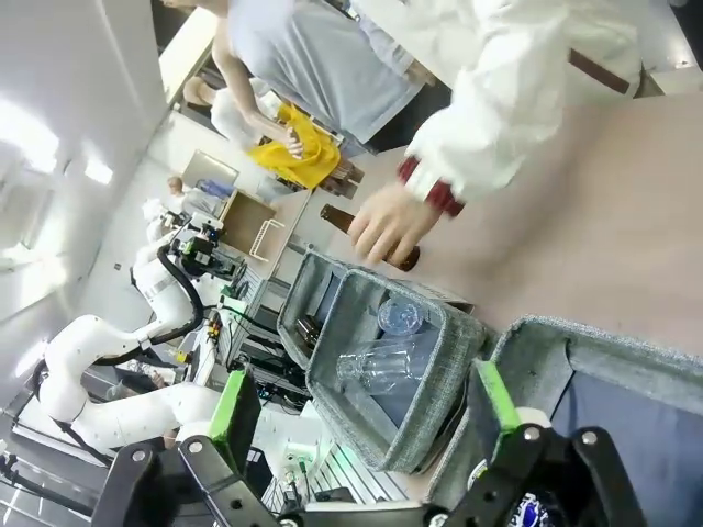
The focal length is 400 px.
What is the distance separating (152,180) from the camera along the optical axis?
4.779m

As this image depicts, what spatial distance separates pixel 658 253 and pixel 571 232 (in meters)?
0.126

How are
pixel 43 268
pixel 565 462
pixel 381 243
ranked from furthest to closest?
pixel 43 268
pixel 381 243
pixel 565 462

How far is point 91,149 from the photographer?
10.247ft

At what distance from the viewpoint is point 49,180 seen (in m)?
2.568

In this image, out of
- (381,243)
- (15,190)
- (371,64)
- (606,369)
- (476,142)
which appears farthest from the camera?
(15,190)

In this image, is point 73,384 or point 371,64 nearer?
point 73,384

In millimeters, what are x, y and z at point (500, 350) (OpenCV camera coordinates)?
(137, 73, 349)

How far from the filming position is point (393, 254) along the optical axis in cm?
48.6

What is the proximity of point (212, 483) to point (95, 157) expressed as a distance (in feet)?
13.863

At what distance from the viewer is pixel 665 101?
1.143ft

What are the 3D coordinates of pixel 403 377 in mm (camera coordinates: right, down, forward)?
(78, 159, 586)

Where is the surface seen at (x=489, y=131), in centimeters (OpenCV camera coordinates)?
(14.7, -15.1, 39.3)

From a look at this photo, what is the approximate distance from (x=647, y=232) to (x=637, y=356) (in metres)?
0.156

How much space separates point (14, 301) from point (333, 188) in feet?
9.687

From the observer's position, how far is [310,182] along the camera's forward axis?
98.51 inches

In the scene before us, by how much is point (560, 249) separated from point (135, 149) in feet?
16.760

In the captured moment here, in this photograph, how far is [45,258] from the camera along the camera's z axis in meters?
3.013

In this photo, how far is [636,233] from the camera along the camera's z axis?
1.142ft

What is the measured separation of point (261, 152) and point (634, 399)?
7.652 feet

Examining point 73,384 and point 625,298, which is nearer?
point 625,298

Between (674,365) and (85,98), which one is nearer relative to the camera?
(674,365)

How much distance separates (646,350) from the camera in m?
0.228
